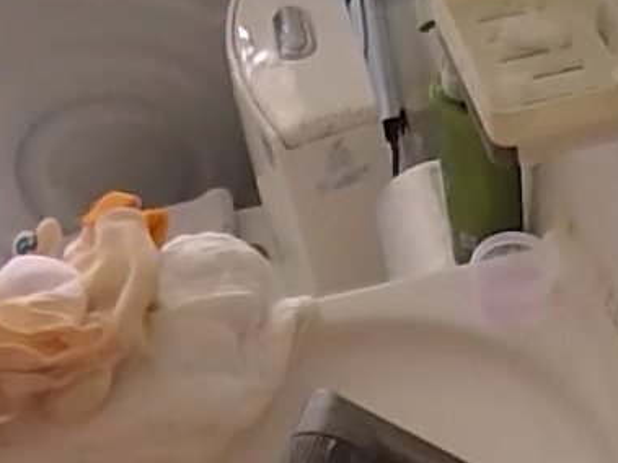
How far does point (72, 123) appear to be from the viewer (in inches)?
59.37

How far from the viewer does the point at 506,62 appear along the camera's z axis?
47.6 cm

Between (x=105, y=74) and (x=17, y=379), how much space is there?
3.312 ft

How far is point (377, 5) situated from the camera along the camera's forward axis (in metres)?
1.957

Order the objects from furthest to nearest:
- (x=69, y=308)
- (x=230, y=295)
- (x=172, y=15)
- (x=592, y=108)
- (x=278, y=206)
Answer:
1. (x=172, y=15)
2. (x=278, y=206)
3. (x=230, y=295)
4. (x=69, y=308)
5. (x=592, y=108)

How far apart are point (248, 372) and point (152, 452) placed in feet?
0.312

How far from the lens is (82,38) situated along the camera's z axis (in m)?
1.416

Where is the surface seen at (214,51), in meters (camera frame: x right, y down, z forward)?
(-0.129, -0.256, 1.372)

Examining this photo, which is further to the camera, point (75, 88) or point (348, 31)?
point (75, 88)

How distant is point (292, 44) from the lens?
1.069 m

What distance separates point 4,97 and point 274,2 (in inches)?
20.04

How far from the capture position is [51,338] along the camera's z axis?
0.491 metres

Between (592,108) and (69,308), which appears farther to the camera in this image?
(69,308)

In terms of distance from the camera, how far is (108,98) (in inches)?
58.05

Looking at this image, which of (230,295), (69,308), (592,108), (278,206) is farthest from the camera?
(278,206)

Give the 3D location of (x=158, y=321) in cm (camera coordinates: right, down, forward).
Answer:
(-8.3, 5.2, 54.6)

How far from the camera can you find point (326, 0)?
3.833 feet

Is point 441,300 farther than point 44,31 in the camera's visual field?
No

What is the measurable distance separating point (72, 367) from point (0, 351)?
0.035 metres

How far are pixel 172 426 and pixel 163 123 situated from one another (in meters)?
0.990

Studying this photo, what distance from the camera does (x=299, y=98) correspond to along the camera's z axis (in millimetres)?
1164

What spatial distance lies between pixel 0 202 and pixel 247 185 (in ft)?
1.328

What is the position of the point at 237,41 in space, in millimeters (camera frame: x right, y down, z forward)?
(-86, -238, 1205)
